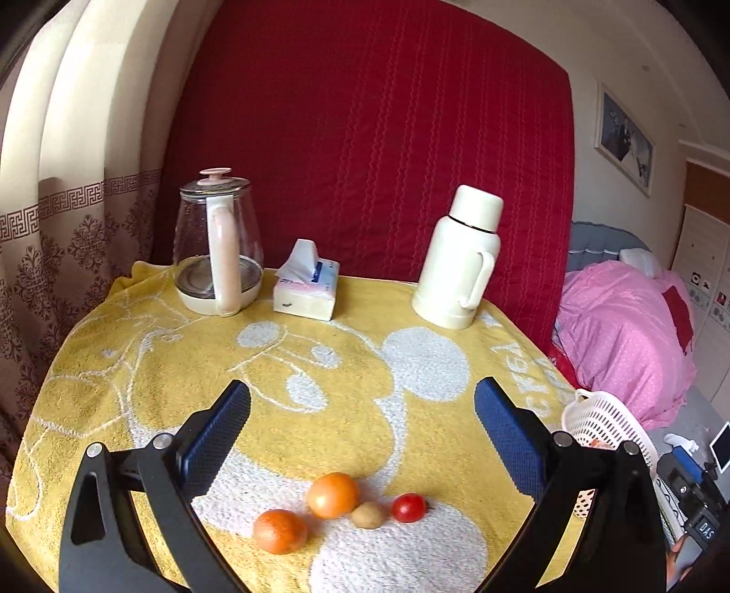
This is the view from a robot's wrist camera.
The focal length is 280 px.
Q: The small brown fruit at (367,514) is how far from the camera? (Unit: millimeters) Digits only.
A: 171
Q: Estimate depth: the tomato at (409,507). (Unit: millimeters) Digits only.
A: 178
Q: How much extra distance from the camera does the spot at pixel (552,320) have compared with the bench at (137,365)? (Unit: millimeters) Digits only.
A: 882
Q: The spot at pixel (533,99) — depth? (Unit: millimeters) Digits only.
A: 860
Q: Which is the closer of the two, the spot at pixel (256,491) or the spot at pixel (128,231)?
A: spot at pixel (256,491)
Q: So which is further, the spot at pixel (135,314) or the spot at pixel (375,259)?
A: spot at pixel (375,259)
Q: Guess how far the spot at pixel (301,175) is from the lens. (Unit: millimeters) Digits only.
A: 842
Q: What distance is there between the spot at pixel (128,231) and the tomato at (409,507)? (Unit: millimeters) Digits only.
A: 915
